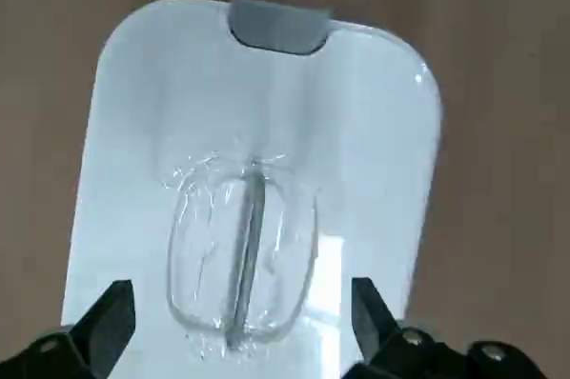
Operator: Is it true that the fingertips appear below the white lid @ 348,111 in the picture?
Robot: Yes.
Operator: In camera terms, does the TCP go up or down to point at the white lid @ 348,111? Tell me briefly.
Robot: Up.
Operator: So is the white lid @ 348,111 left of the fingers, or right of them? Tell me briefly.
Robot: Going by the photo, right.
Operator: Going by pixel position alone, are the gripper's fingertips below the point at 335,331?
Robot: No.
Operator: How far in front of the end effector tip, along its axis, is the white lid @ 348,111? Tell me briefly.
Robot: The white lid @ 348,111: 102 mm.
